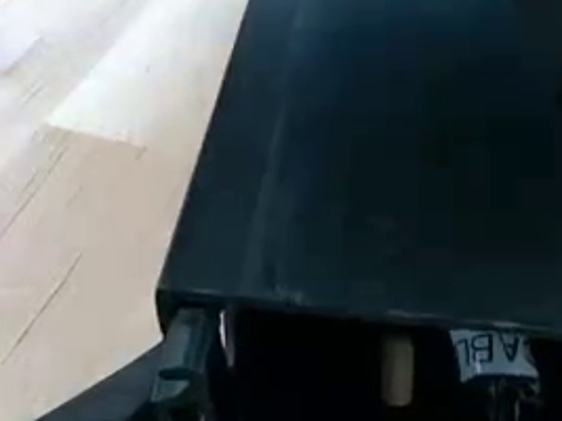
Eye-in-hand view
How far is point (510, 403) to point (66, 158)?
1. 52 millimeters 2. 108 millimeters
2
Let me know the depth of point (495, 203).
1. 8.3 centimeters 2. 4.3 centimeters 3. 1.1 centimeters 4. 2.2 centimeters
1
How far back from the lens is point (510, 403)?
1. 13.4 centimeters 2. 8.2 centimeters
2
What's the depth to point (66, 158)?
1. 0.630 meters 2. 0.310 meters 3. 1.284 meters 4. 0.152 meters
4
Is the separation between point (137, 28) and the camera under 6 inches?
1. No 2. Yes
1
